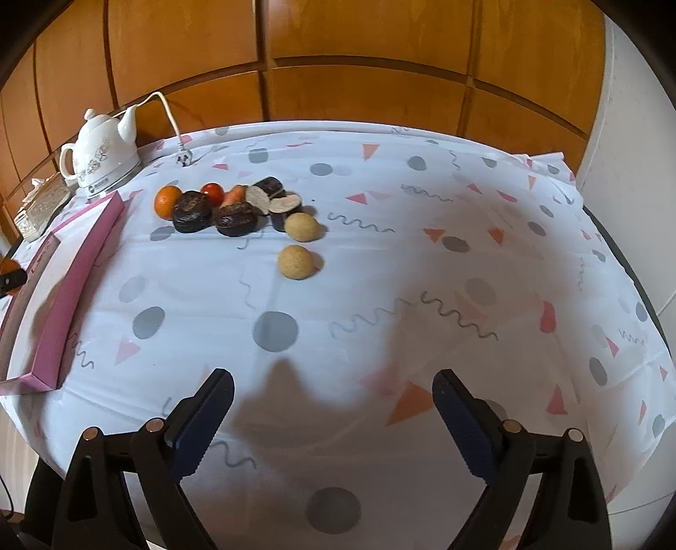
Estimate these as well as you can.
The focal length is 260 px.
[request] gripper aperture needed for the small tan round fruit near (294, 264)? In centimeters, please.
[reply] about 2.6 cm
